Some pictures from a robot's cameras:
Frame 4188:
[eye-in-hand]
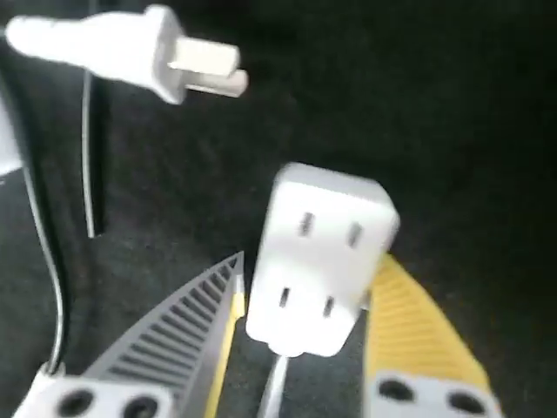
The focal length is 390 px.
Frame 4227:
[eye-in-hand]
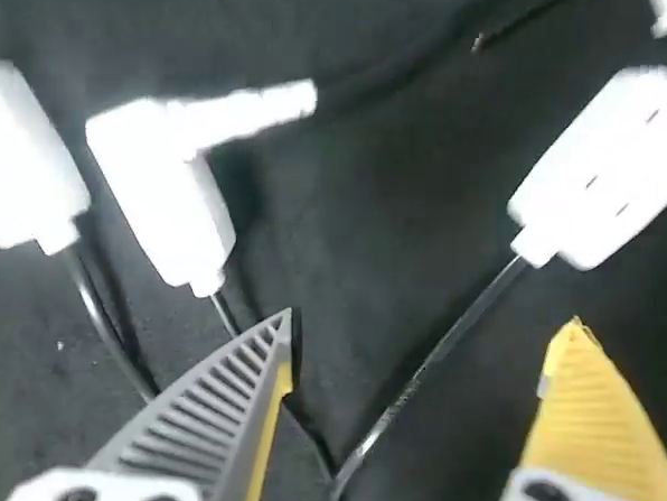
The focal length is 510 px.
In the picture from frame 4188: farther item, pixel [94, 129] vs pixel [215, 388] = Pixel [94, 129].
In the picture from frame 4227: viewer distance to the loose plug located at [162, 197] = 134 millimetres.
